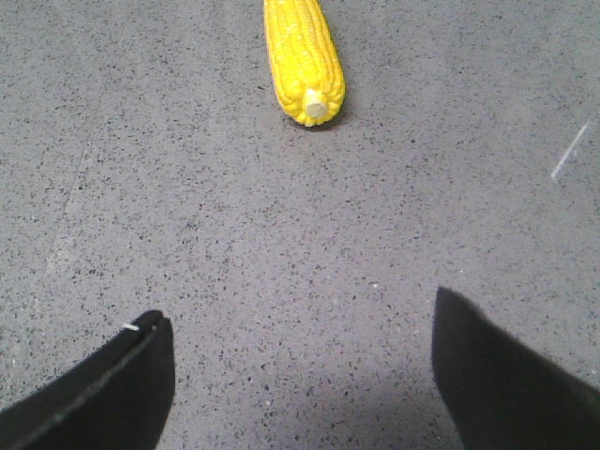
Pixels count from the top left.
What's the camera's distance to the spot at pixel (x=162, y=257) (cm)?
28.7 cm from the camera.

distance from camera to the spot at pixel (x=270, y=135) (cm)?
The spot at pixel (x=270, y=135) sits about 34.3 cm away.

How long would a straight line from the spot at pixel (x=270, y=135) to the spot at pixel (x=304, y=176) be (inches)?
Approximately 1.8 in.

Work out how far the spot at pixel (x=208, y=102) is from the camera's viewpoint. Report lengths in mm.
The depth is 361 mm.

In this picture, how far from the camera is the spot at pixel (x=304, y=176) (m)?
The camera is 0.322 m from the spot at pixel (x=304, y=176).

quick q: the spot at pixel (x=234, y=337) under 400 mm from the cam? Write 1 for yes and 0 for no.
1

